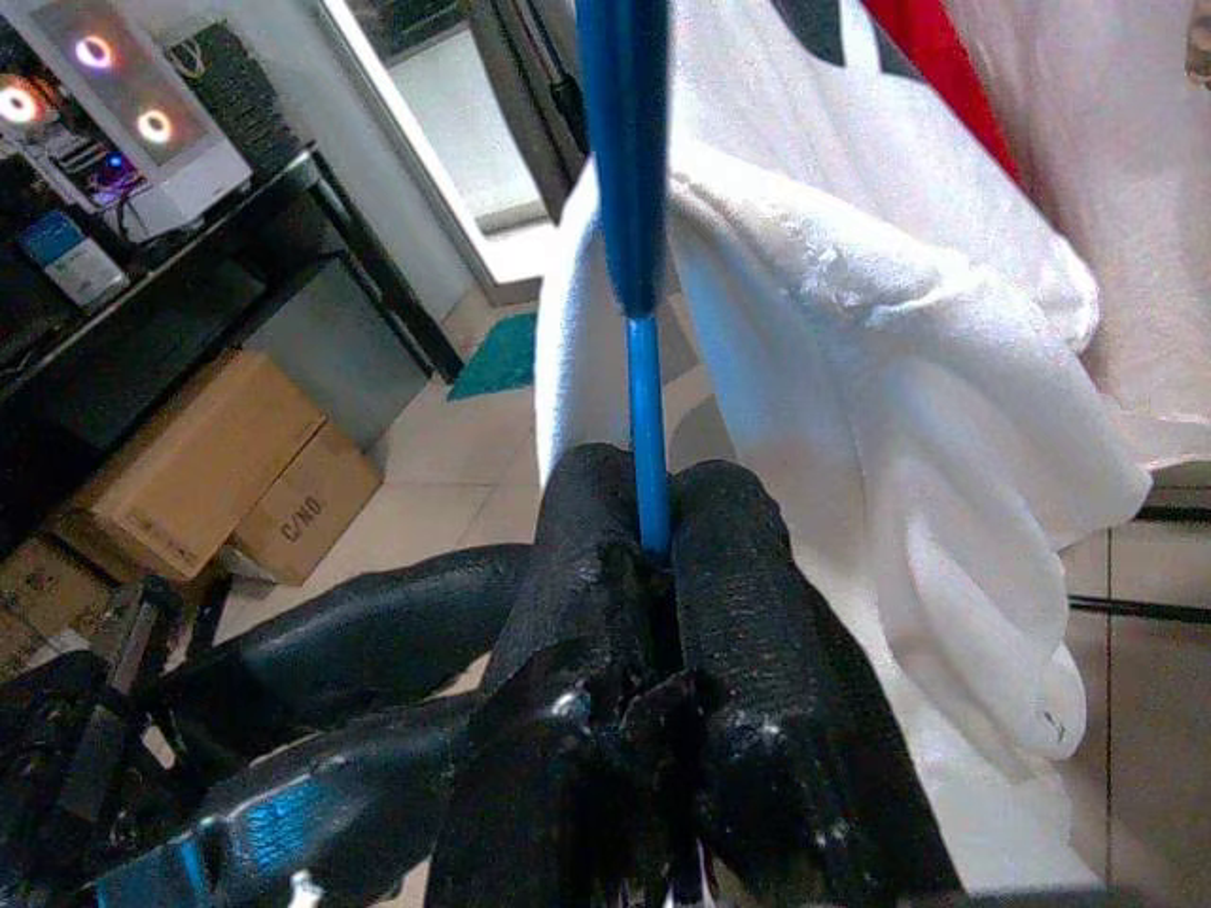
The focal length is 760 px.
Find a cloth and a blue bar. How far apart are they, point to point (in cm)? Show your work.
Cloth: at (1104, 114), depth ≈ 53.1 cm
Blue bar: at (640, 330), depth ≈ 8.0 cm
Difference across the image ≈ 40.8 cm
Depth difference = 53.1 − 8.0 = 45.1 cm
Straight-line distance = √(difference across the image² + depth difference²) = √(40.8² + 45.1²) = 60.8 cm
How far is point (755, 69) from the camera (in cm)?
20.0
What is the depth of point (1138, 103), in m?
0.510
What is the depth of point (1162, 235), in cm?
55.5
